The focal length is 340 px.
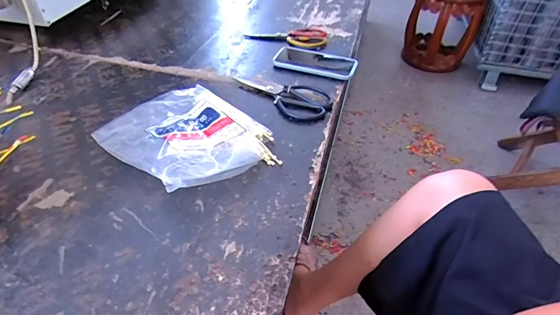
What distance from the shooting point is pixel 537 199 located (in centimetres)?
120.5

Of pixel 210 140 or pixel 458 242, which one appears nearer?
pixel 458 242

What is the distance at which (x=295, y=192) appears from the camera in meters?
0.470

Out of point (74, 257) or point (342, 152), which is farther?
point (342, 152)

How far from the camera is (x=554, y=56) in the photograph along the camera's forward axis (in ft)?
4.904

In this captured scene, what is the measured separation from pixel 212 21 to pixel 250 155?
1.811ft

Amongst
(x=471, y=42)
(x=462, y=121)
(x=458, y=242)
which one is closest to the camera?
(x=458, y=242)

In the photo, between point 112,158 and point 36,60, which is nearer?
point 112,158

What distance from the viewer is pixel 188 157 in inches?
17.47

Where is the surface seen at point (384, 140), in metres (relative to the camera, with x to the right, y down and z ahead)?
(0.424, -0.068, 1.388)

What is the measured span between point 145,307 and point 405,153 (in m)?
1.179

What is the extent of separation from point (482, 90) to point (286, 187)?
5.014 feet

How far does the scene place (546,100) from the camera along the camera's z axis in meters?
1.079

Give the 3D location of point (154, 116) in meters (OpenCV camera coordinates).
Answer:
(-0.210, -0.069, 0.575)

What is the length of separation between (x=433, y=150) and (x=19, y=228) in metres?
1.312

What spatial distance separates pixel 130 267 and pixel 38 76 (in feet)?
1.638

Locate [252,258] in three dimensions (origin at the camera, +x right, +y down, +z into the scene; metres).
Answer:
(-0.032, 0.117, 0.398)

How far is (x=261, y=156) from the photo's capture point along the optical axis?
1.688 feet

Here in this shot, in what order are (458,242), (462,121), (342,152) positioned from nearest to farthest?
1. (458,242)
2. (342,152)
3. (462,121)

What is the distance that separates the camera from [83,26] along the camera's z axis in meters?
0.854

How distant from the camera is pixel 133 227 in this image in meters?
0.427

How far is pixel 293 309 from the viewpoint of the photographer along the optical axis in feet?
2.263

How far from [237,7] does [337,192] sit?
0.670 meters
